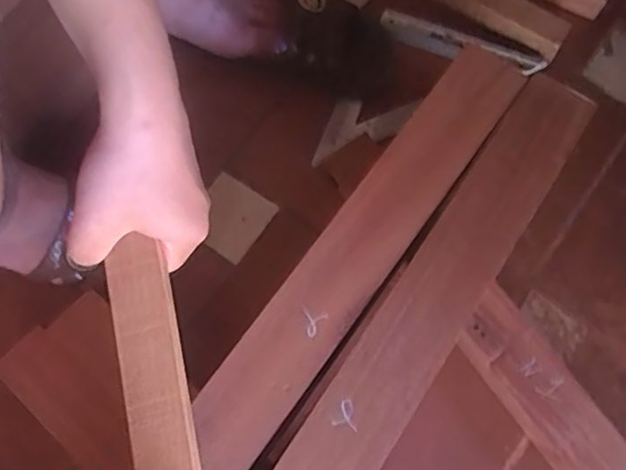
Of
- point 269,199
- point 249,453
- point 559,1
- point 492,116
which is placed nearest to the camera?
point 249,453

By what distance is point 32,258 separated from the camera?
51.4 cm

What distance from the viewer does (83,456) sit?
0.472 metres

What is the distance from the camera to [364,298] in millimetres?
409

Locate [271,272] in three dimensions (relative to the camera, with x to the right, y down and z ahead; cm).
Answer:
(-4.1, 3.6, 57.1)

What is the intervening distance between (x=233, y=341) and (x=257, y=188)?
5.95 inches

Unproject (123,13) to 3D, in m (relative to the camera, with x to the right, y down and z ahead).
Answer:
(-0.098, -0.114, 0.310)

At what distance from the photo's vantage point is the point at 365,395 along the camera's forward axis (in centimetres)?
38.5

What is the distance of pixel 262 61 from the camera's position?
1.926 ft

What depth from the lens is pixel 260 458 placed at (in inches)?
14.70

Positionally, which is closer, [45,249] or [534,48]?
[45,249]

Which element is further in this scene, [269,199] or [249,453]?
[269,199]

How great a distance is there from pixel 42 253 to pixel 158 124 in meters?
0.254

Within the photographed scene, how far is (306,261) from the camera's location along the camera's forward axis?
0.415m

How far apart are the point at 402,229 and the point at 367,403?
12.4 cm

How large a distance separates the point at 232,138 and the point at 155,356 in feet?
0.996

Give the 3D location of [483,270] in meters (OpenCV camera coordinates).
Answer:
(0.119, 0.025, 0.418)

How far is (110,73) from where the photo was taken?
12.47 inches

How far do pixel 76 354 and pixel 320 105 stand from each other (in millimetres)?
323

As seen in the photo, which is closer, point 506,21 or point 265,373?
point 265,373

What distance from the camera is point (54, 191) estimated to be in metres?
0.489

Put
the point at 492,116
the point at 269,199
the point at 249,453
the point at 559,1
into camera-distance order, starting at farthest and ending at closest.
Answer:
1. the point at 559,1
2. the point at 269,199
3. the point at 492,116
4. the point at 249,453

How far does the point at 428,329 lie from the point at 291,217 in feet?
0.728
